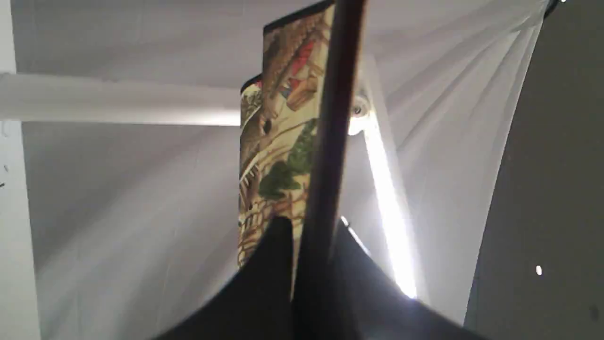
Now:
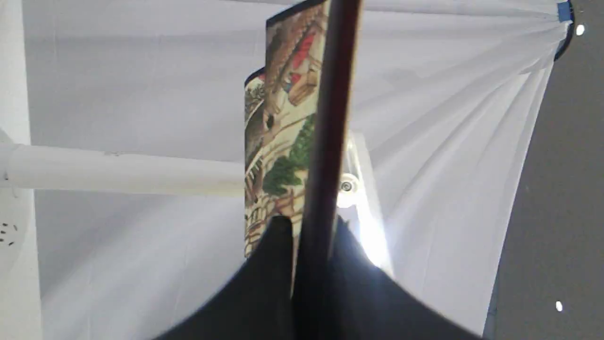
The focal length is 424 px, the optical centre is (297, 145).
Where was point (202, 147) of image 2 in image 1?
hidden
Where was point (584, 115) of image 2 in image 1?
[572, 74]
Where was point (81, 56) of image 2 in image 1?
[61, 21]
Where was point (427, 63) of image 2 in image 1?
[417, 23]
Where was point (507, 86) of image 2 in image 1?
[497, 44]
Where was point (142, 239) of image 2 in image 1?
[133, 209]
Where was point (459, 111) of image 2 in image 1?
[450, 71]
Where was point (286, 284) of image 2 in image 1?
on the gripper
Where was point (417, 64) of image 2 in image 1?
[407, 24]
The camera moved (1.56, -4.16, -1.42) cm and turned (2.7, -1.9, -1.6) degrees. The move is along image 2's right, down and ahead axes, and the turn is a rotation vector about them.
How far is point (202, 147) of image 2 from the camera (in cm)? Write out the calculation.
Same point in image 1: hidden, so can't triangulate
Estimated depth: about 117.9 cm
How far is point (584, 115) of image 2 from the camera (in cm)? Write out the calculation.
Same point in image 1: (572, 74)
Lens distortion: small
Corrected for the turn = (572, 74) rotated by (-2.7, 1.9, 1.6) degrees = (592, 101)
Parallax in y = 101 - 115 = -14 px
Pixels from centre = 101 - 145 = -44 px
Depth = (focal length * move down - pixels from centre * move ahead) / parallax = (424 * (-4.16) - (-44) * (-1.42)) / (-14) = (-1763.84 - 62.48) / (-14) = -1826.32 / (-14) = 130.5 cm
